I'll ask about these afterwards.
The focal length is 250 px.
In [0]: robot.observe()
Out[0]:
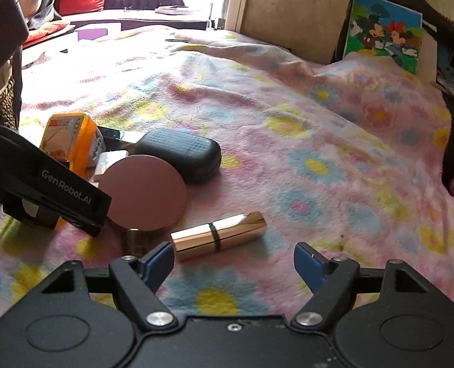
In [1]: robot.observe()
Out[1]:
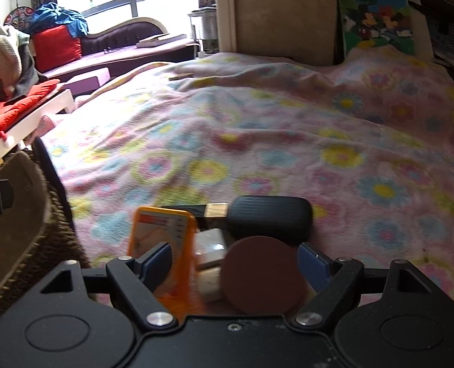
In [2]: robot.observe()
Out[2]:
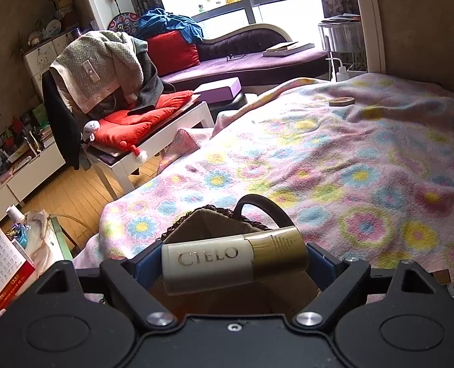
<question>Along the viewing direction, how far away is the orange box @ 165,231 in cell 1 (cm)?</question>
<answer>About 21.0cm.</answer>
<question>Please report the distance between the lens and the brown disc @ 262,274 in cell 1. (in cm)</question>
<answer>About 19.4cm.</answer>
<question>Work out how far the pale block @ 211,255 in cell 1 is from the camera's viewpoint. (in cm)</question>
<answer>About 21.9cm.</answer>
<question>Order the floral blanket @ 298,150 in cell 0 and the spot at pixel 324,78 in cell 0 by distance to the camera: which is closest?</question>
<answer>The floral blanket @ 298,150 in cell 0.</answer>
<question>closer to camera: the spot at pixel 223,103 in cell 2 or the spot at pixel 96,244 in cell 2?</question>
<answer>The spot at pixel 96,244 in cell 2.</answer>
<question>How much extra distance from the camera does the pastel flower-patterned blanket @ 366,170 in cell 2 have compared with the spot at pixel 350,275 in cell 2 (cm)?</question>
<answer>About 29.3cm.</answer>
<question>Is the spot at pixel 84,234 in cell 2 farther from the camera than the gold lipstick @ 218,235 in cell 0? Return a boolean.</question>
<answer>True</answer>
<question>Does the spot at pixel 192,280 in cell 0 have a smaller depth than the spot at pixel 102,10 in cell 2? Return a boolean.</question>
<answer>True</answer>
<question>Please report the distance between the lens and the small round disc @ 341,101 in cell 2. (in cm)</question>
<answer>About 58.4cm.</answer>
